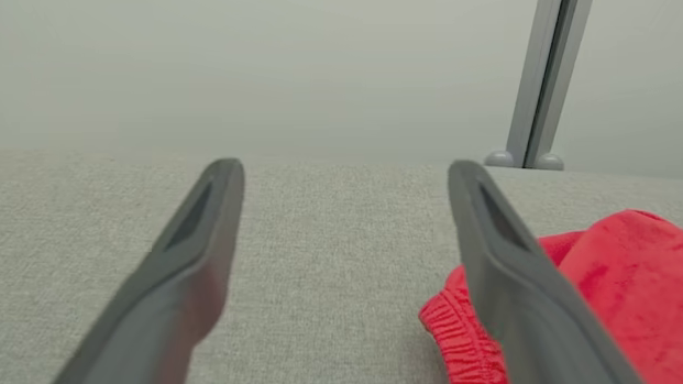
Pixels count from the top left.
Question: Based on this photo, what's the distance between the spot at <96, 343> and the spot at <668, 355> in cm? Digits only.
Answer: 23.5

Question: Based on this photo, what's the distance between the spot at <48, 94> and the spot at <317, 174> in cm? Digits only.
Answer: 51.6

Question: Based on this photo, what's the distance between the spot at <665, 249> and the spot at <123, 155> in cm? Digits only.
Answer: 40.0

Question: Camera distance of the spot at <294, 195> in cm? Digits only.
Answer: 40.2

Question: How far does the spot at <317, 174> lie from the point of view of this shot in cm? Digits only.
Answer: 43.5

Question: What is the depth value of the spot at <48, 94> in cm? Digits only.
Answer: 75.4

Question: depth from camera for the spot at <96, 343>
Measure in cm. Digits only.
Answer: 7.0

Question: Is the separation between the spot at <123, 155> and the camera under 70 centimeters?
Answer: yes

